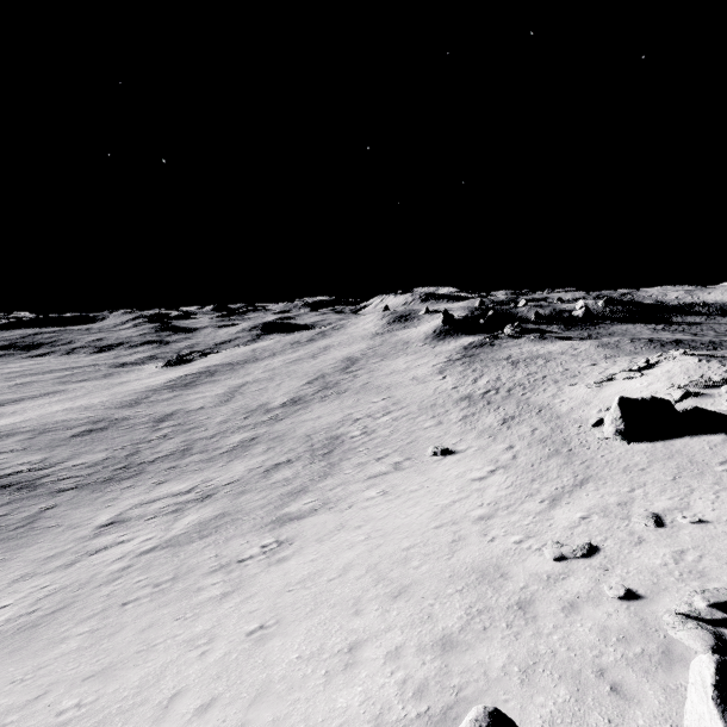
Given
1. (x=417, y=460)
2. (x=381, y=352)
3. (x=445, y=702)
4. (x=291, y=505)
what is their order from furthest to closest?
(x=381, y=352)
(x=417, y=460)
(x=291, y=505)
(x=445, y=702)

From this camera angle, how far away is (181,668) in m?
9.64

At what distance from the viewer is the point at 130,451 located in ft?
117

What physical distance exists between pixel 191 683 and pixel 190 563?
7976 millimetres

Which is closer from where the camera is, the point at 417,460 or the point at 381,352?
the point at 417,460

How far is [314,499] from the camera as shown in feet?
69.0

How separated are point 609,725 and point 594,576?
4.43m

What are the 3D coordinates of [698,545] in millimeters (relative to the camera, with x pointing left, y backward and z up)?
(-8850, -10011, -4818)

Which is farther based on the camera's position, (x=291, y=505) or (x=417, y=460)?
(x=417, y=460)

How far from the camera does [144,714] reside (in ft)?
27.4

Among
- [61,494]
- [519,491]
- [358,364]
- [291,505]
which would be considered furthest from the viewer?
[358,364]

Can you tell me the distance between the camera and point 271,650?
31.2 ft

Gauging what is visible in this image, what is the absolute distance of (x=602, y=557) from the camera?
34.4 feet

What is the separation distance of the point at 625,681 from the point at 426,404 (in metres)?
30.3

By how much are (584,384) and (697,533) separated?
22302mm

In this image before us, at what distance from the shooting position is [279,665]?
349 inches

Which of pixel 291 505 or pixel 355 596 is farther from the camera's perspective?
pixel 291 505

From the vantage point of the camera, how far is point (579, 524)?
1258cm

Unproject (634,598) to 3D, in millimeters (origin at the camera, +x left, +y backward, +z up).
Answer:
(-6091, -8524, -5309)

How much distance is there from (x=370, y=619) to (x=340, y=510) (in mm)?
8963

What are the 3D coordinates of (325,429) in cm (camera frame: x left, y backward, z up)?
(354, -3582, -630)

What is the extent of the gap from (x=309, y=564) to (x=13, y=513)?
2355 centimetres

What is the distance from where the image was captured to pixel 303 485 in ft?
78.8
